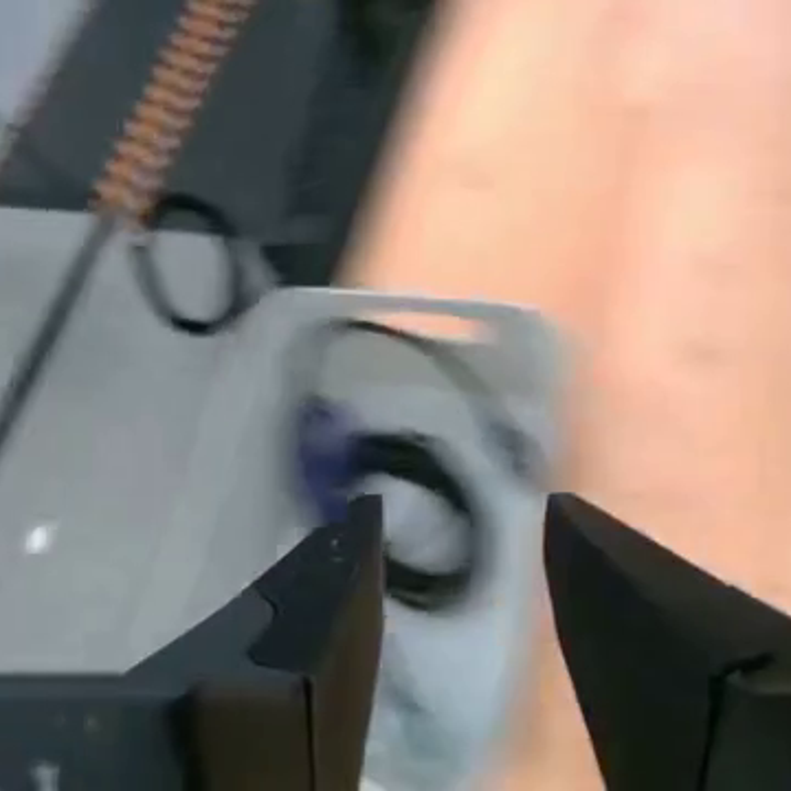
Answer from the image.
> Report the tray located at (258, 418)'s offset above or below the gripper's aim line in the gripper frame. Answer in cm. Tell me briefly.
Go 5.9cm down.
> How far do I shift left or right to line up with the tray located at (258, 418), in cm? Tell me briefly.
Approximately 7.6cm to the left.
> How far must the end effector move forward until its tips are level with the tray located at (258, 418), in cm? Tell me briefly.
19.6cm along the approach axis.
